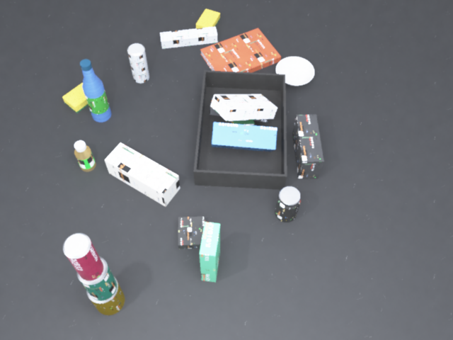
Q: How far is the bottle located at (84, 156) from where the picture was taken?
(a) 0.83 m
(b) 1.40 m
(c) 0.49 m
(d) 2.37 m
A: b
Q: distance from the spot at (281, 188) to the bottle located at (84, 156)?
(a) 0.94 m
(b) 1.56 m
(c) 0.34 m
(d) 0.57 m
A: d
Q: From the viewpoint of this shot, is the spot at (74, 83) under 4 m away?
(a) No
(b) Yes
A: b
